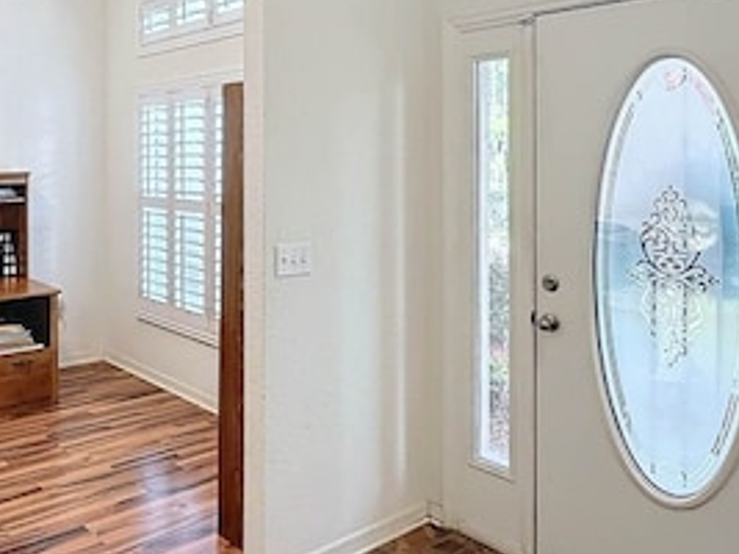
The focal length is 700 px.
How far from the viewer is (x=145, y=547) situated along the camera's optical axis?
301 cm

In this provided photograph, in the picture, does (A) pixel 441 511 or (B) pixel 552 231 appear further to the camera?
(A) pixel 441 511

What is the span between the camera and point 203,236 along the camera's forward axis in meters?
4.52

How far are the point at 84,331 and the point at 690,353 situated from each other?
4355 mm

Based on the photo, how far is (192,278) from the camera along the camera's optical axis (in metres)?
4.65

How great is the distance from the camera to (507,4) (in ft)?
9.13

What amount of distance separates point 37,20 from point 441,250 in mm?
3683

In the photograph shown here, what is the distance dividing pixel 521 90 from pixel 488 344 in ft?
3.52

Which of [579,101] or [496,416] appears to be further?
[496,416]

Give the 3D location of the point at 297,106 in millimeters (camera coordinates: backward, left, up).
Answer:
(-2599, 286, 666)

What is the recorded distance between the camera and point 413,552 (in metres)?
3.13

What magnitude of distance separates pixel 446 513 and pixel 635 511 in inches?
33.7

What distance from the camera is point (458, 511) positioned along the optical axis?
3.31 metres

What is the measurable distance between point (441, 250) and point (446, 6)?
1077mm

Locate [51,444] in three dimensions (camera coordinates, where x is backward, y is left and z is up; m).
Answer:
(-3.94, 1.83, -0.93)

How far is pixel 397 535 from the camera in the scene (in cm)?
323

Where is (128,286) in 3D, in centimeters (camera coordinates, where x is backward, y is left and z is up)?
(-526, 189, -5)

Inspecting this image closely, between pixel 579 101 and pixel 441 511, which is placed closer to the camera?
pixel 579 101

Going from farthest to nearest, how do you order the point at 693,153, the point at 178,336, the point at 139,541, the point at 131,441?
1. the point at 178,336
2. the point at 131,441
3. the point at 139,541
4. the point at 693,153

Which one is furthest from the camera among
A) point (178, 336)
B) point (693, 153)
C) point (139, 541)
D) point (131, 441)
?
point (178, 336)

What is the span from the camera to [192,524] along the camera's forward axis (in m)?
3.21

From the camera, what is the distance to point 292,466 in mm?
2798

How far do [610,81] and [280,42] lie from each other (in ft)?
3.93
